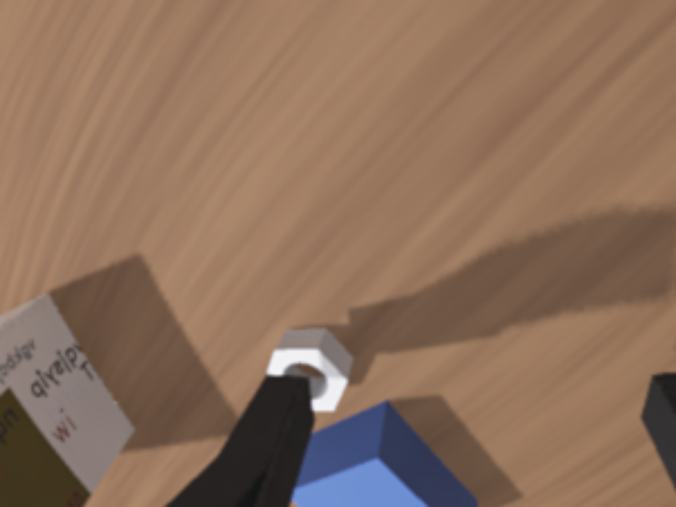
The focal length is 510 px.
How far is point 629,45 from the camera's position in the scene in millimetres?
88

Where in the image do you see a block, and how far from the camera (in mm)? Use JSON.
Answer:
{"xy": [387, 494], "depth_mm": 120}

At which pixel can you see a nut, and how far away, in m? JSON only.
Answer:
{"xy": [320, 353], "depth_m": 0.121}

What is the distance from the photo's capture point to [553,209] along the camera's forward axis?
0.106 metres

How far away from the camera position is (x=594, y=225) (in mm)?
106

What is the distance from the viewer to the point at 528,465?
137mm

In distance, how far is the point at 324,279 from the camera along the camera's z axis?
0.125 meters

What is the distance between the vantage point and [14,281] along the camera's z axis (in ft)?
0.493
